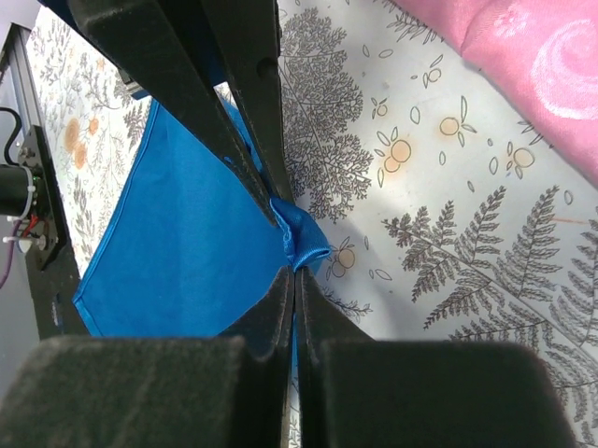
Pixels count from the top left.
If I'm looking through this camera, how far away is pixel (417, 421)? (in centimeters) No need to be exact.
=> 3 cm
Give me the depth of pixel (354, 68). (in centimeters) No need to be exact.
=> 20 cm
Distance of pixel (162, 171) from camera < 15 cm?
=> no
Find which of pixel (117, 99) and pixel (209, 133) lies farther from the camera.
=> pixel (117, 99)
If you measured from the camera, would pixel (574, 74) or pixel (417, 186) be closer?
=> pixel (574, 74)
